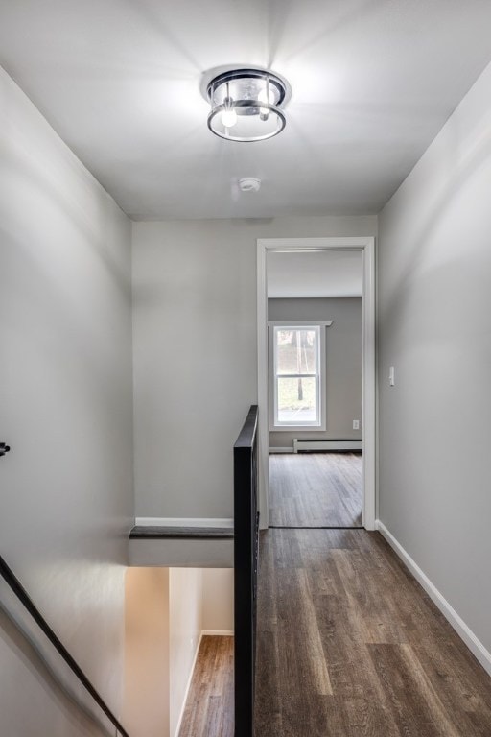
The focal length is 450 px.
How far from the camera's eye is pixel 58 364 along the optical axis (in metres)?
2.16

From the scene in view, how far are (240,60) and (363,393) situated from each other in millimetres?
2311

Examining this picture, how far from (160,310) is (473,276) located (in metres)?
2.20

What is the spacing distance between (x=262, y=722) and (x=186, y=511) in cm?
189

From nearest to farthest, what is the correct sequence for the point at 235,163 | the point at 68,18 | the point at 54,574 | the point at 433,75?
the point at 68,18, the point at 433,75, the point at 54,574, the point at 235,163

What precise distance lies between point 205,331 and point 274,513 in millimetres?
1622

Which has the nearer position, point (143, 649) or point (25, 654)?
point (25, 654)

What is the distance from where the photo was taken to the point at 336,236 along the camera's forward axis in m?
3.31

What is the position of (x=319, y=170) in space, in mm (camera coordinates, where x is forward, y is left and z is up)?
(2527, -417, 1112)

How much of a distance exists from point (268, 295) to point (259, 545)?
4.23 metres

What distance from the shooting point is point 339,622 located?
6.94 ft

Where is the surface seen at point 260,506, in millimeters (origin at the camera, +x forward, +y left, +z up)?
(3301, -109, -1009)

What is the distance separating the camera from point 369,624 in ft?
6.85

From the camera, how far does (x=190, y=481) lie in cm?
337

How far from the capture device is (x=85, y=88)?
70.0 inches

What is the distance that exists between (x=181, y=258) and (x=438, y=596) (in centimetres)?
266

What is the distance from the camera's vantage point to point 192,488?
3.37 m

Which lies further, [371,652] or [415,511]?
[415,511]

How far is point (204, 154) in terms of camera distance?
7.65 ft

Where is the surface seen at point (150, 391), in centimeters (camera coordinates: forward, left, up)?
(336, 71, -17)

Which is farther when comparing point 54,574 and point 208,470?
point 208,470

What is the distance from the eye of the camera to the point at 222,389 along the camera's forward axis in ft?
11.0

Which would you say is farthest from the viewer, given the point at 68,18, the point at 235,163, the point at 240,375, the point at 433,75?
the point at 240,375
